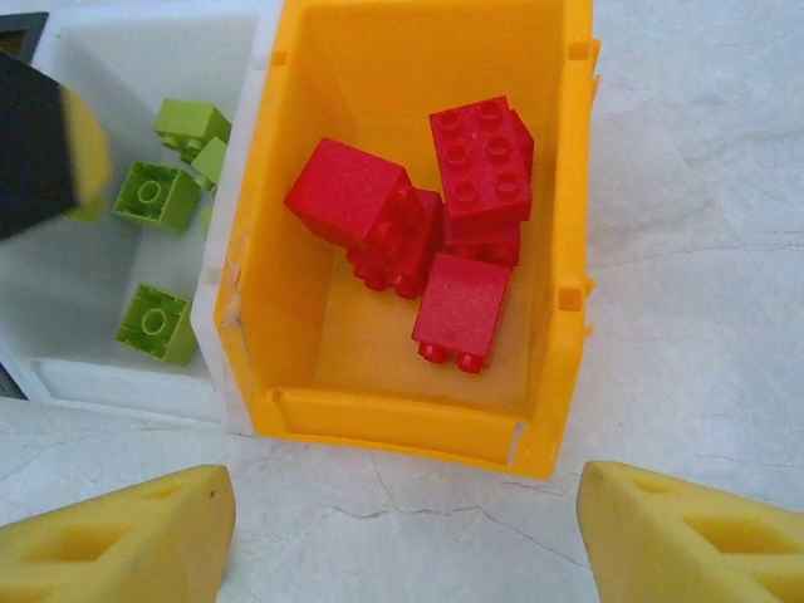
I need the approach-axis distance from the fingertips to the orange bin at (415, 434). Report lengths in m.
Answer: about 0.078 m
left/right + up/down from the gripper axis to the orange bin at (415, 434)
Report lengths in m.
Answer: right by 0.005 m, then down by 0.055 m
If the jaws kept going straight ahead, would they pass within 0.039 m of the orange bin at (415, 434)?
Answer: nope
